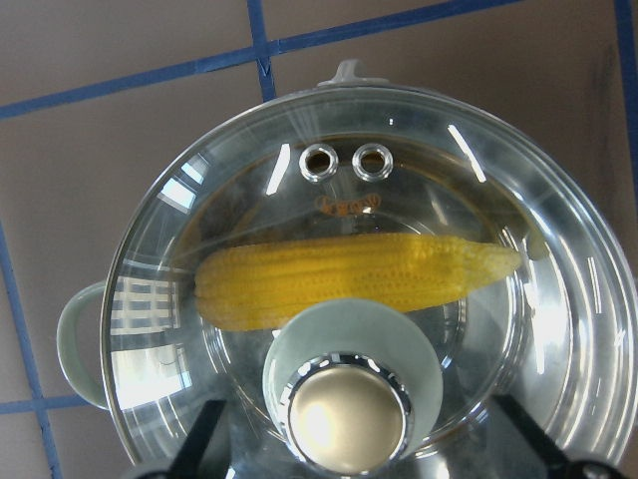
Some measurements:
Question: where's the lid @ (324, 169) from the tool tip, lateral vertical and depth
Report lengths in mm. Roughly is fine. Leave out the unit. Positive means right and down and forward.
Answer: [-11, -87, 79]

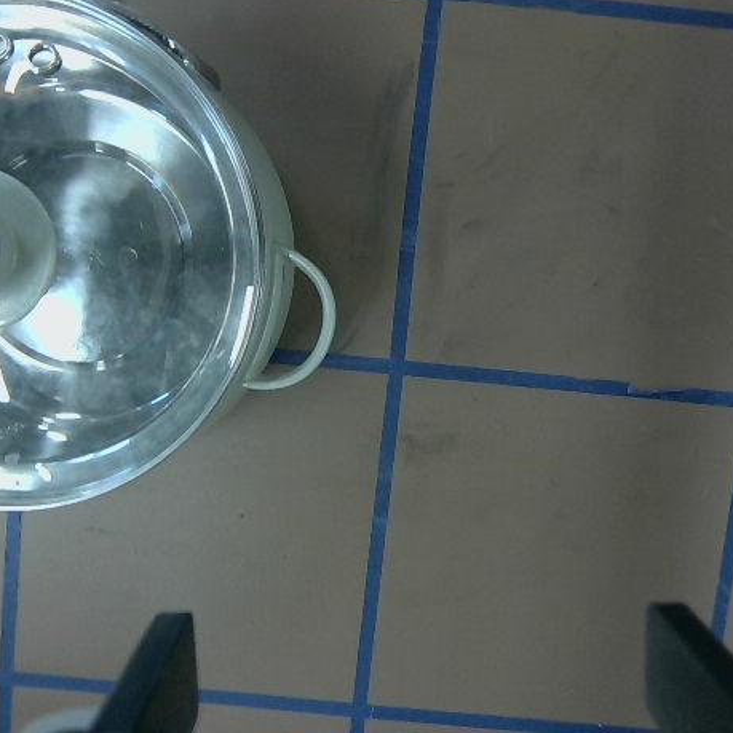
Question: where's the lid @ (59, 366) from the tool tip, lateral vertical and depth
Report lengths in mm. Roughly is fine. Leave out the unit. Positive means right and down and forward.
Answer: [-170, -28, 231]

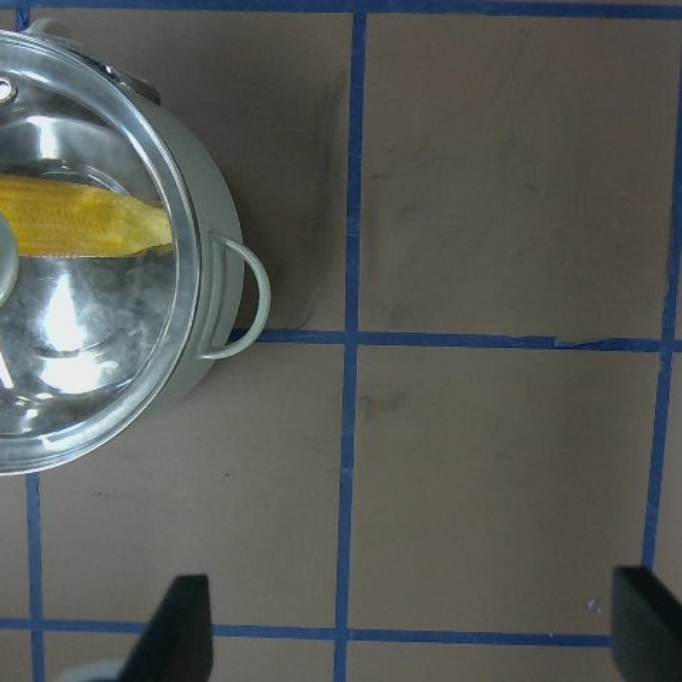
Question: where's the lid @ (49, 240) from the tool tip, lateral vertical and depth
Report lengths in mm. Roughly is fine. Leave out the unit. Use signs: + is right and down and forward.
Answer: [-200, -97, 248]

